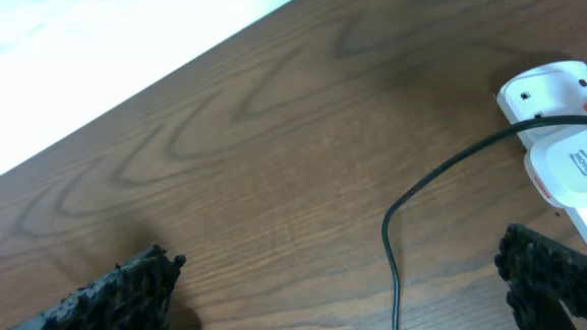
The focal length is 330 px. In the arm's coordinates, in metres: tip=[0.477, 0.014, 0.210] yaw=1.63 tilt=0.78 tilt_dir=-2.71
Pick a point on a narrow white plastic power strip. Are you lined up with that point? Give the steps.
Narrow white plastic power strip: pixel (556, 89)
Spot straight below the gripper: (405, 251)
Error right in the picture ≈ 0.124 m
Error up in the picture ≈ 0.121 m
Picture right, in the arm's axes = (cos(yaw), sin(yaw)) = (cos(1.63), sin(1.63)) = (-0.059, 0.998)
Picture up, in the arm's axes = (-sin(yaw), cos(yaw)) = (-0.998, -0.059)
Move = error right × picture right + error up × picture up = 0.124 × (-0.059, 0.998) + 0.121 × (-0.998, -0.059) = (-0.128, 0.117) m
Goal = tip + move = (0.477, 0.014) + (-0.128, 0.117) = (0.349, 0.131) m
Length of the move = √((-0.128)² + 0.117²) = 0.173 m
Lined up (within 0.02 m)? 0.173 ≥ 0.02, so no
